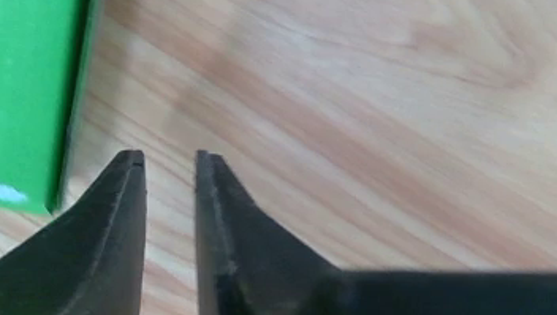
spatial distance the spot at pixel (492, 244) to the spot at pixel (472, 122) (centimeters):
4
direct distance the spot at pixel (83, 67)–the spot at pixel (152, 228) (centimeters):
5
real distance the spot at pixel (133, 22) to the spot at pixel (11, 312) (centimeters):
11
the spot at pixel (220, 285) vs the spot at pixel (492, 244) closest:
spot at pixel (220, 285)
